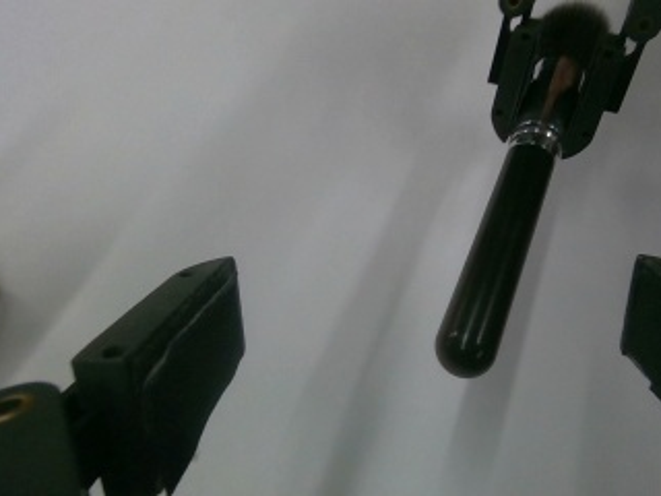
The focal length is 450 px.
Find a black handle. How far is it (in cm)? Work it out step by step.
Location: (471, 325)
Edges: (471, 252), (520, 269)
Apparent span = sqrt((520 - 471)^2 + (269 - 252)^2) = 52 px
Real span ≈ 1.4 cm
Depth = focal length * real span / apparent span = 450 * 1.4 / 52 = 12.1 cm
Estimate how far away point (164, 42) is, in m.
0.274
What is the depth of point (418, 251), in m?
0.207
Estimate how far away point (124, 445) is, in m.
0.062
